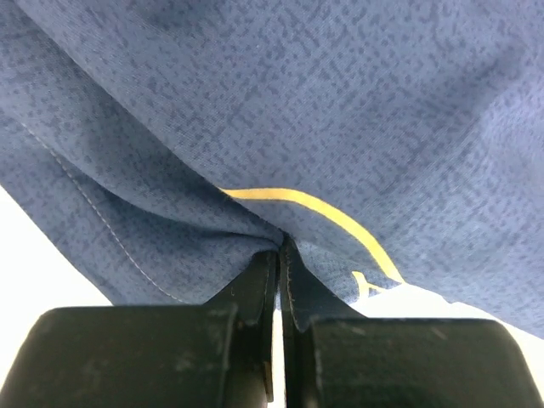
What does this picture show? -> A dark gripper is pinching a blue-grey cloth with yellow markings over a white surface.
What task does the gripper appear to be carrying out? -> Gripping or handling fabric
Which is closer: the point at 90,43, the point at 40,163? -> the point at 90,43
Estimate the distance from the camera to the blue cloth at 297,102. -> It's roughly 9.5 centimeters from the lens.
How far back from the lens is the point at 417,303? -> The point at 417,303 sits about 19.2 centimeters away.
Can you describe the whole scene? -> A speckled blue-grey cloth with folds, a stitched hem and curved yellow markings fills most of the view. Two dark gripper fingers at the bottom meet at the cloth and seem to pinch it. A plain white surface shows around the edges of the fabric.
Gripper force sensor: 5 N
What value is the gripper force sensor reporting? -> The gripper force sensor reads 5 N.
